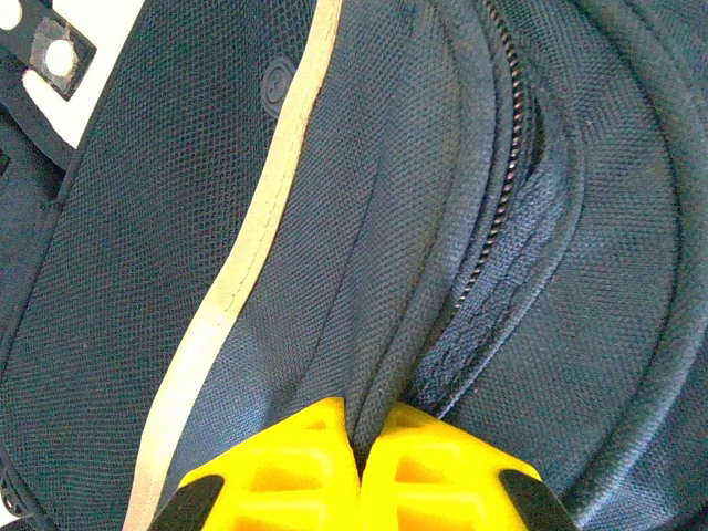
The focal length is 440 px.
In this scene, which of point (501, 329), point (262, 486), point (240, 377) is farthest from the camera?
point (240, 377)

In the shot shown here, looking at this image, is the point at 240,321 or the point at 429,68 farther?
the point at 240,321

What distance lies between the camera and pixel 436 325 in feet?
0.263

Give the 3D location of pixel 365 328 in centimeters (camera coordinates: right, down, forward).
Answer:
(0.2, 1.2, 8.1)

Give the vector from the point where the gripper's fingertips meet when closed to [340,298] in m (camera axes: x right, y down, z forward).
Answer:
(-0.005, -0.027, 0.001)

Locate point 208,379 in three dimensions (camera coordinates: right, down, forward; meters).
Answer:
(-0.040, 0.032, 0.118)

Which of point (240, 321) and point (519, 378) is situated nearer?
point (519, 378)

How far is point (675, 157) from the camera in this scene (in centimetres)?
7.7

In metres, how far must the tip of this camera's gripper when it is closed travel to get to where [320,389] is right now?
0.012

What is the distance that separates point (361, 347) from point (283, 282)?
3.4cm

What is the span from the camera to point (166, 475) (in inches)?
4.83

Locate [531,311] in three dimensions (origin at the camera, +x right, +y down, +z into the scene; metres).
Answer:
(0.035, 0.010, 0.086)

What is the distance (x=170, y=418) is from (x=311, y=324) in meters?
0.054

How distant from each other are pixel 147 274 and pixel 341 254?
2.60 inches

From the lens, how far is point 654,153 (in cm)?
7.9

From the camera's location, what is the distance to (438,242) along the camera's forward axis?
7.5 cm

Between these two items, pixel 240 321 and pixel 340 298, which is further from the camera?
pixel 240 321

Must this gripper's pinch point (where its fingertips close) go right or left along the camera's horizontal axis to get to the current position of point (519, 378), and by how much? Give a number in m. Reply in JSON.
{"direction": "right", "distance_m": 0.031}

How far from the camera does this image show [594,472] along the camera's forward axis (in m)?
0.080

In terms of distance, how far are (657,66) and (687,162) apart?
0.018m

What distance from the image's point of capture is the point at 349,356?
0.089 meters

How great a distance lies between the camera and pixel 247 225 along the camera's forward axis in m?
0.111

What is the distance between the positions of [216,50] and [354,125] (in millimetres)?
49

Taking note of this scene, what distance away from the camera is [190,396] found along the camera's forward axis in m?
0.120

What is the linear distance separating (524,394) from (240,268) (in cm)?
7.4

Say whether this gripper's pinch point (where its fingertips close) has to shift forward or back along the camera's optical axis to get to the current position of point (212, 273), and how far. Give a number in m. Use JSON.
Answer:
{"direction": "forward", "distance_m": 0.023}

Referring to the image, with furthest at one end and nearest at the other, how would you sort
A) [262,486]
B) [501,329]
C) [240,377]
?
[240,377], [501,329], [262,486]
